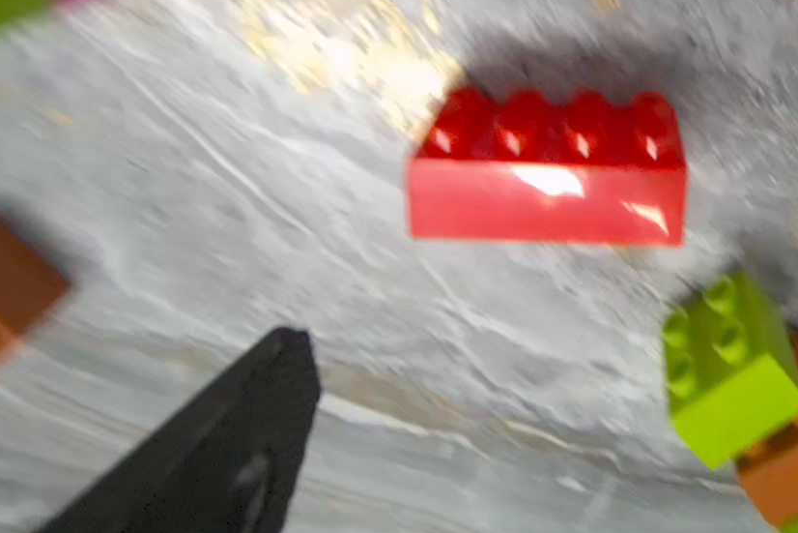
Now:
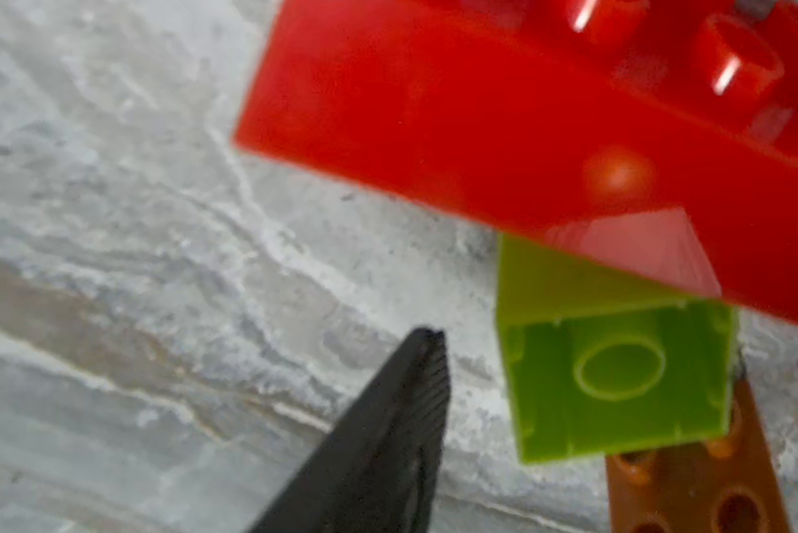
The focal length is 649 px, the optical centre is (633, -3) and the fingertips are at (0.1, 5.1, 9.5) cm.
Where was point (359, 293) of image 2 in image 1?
[521, 333]
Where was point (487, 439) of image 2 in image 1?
[636, 419]
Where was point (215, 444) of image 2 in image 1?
[486, 461]
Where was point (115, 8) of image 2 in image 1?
[370, 218]
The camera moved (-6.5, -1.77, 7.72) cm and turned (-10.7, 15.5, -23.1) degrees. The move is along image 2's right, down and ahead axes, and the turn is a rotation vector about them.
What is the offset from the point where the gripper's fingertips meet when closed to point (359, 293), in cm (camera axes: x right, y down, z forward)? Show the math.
In image 1: (521, 333)
Lens distortion: small, but non-square pixels can throw off triangulation
Depth by eye ≈ 10.6 cm
Right of the camera ≈ -4.5 cm
Down from the camera ≈ 4.5 cm
Offset = (right, down, depth) − fingertips = (-4.5, 4.5, 10.6) − (0.1, 5.1, 9.5) = (-4.6, -0.6, 1.1) cm
Would the fingertips close on that exact spot? maybe
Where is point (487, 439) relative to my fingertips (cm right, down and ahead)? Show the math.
In image 1: (636, 419)
Lens distortion: small
Without the rotation = (636, 419) rotated by (10.7, -15.5, 23.1) degrees = (328, 222)
Shift in y = 222 − 439 = -217 px
Pixels from centre = 222 − (-3) = 225 px
Depth = (focal length × move down − pixels from centre × move ahead) ÷ shift = (649 × (-1.77) − 225 × 7.72) ÷ (-217) = (-1148.73 − 1737) ÷ (-217) = -2885.73 ÷ (-217) = 13.3 cm
Right of the camera ≈ -3.0 cm
Down from the camera ≈ 8.4 cm
Offset = (right, down, depth) − fingertips = (-3.0, 8.4, 13.3) − (0.1, 5.1, 9.5) = (-3.1, 3.3, 3.8) cm
Would the fingertips close on that exact spot? no
